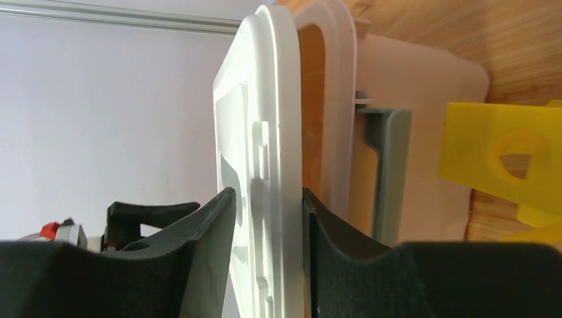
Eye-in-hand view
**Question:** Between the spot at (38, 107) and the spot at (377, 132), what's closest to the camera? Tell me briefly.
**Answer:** The spot at (377, 132) is nearer the lens.

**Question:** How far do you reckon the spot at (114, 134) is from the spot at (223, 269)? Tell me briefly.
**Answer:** 0.696 meters

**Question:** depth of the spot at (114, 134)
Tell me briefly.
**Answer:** 0.688 meters.

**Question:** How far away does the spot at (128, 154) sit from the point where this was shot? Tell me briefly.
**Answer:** 0.701 meters from the camera.

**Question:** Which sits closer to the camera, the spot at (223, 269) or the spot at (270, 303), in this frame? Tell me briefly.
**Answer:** The spot at (223, 269), I think.

